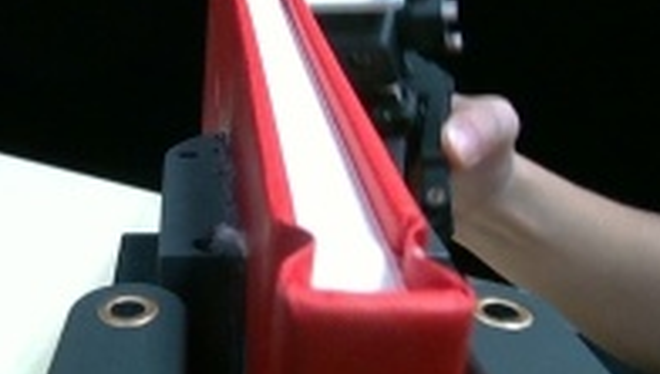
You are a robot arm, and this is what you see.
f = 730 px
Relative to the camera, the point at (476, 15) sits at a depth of 1.311 meters.
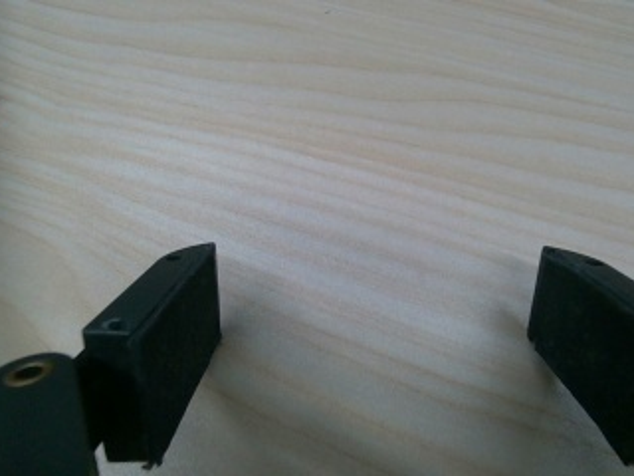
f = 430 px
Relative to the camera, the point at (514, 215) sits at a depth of 0.118 meters.
